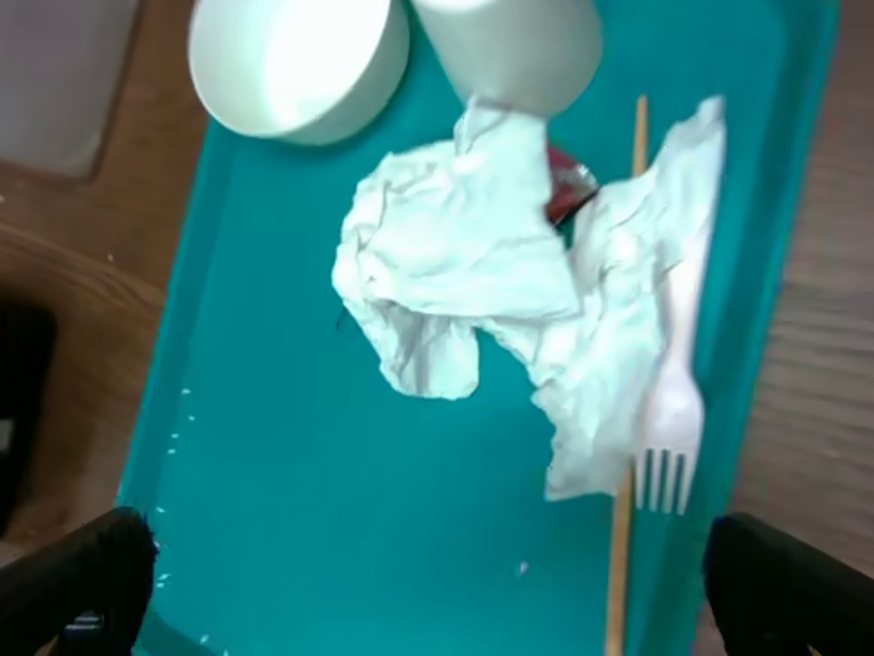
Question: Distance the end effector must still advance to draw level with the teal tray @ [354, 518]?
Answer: 15.8 centimetres

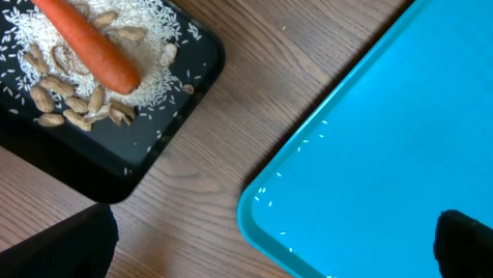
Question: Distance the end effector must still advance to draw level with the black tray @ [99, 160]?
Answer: 19.9 centimetres

